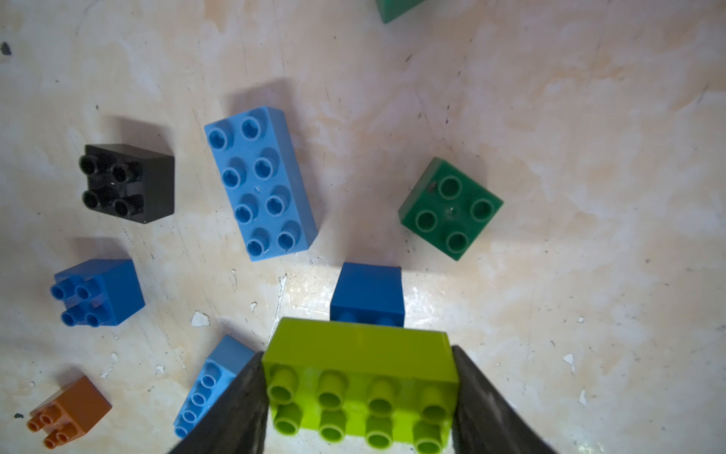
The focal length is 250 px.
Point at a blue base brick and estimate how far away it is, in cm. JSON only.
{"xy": [367, 290], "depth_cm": 11.9}
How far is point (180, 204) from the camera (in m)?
0.15
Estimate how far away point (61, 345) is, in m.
0.18
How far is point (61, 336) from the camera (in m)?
0.18
